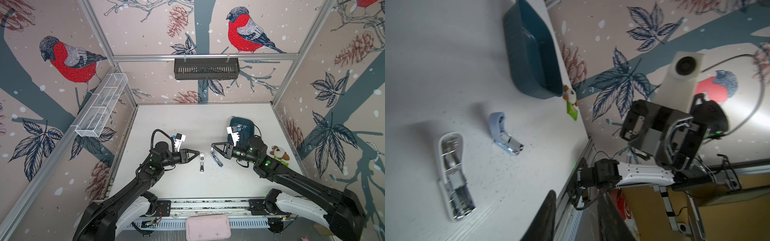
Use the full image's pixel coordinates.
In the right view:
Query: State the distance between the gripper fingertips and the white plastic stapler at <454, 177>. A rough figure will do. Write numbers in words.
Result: eighteen centimetres
